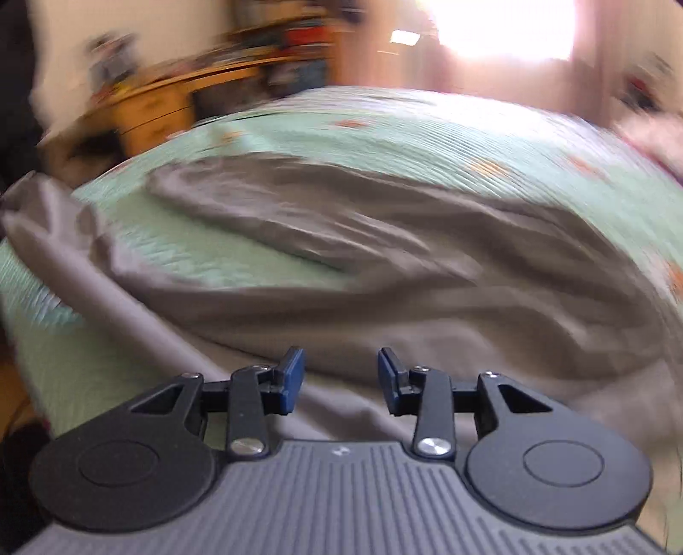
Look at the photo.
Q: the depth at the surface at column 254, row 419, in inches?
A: Approx. 2.6 in.
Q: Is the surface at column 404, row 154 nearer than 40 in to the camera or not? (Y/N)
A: Y.
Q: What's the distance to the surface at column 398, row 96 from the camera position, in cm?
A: Approx. 125.7 cm.
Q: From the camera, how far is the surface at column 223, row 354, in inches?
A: Approx. 8.4 in.
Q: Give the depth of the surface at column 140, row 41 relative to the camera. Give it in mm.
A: Approx. 1330 mm.
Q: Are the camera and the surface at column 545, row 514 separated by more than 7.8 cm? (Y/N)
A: N.
